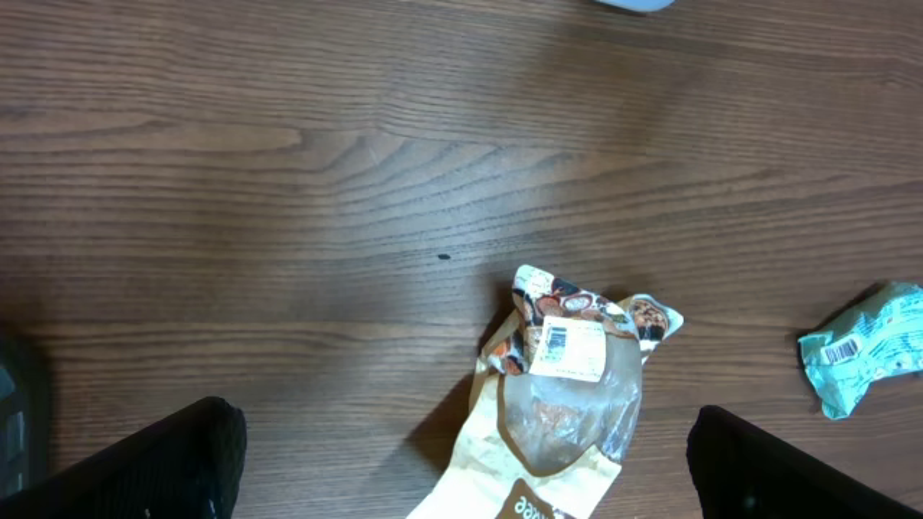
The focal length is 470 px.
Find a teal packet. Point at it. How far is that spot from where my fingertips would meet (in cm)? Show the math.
Where the fingertips would meet: at (458, 426), depth ≈ 9.5 cm
Teal packet: at (863, 351), depth ≈ 37.5 cm
Forward = object depth - fingertip depth = 37.5 - 9.5 = 28.0 cm
Right of the fingertips ≈ 32.5 cm
Down from the fingertips ≈ 3.9 cm
Total distance = sqrt(forward^2 + right^2 + down^2) = sqrt(28.0^2 + 32.5^2 + 3.9^2) = 43.1 cm
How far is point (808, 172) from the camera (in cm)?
38.8
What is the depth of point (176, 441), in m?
0.077
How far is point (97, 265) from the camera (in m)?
0.274
